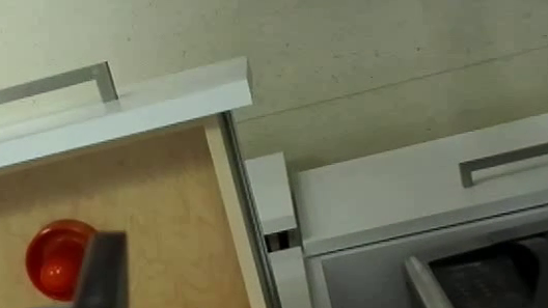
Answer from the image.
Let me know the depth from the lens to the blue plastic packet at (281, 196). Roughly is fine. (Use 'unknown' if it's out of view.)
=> unknown
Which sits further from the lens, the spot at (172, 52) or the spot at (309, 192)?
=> the spot at (172, 52)
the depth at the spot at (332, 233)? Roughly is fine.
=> about 101 cm
